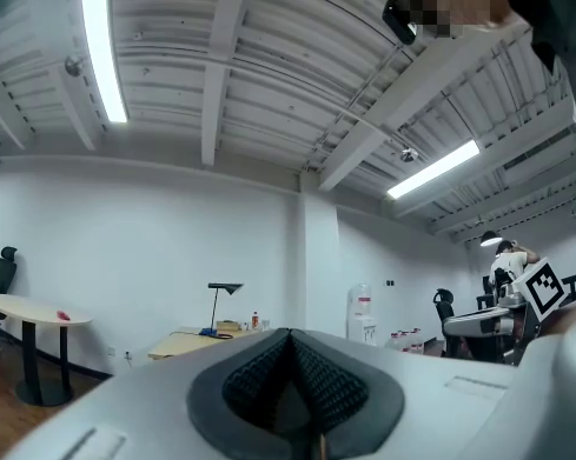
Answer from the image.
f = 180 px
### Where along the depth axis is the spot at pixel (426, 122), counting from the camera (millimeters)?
Approximately 1730 mm.

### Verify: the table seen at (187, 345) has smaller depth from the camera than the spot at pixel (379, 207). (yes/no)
Yes.

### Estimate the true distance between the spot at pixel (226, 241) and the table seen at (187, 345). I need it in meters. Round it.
Approximately 1.32 m.

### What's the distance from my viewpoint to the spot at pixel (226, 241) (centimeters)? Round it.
Approximately 212 cm.

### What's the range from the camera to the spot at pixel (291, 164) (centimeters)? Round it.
Approximately 270 cm.

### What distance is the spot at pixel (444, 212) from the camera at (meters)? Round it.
Approximately 3.67 m.

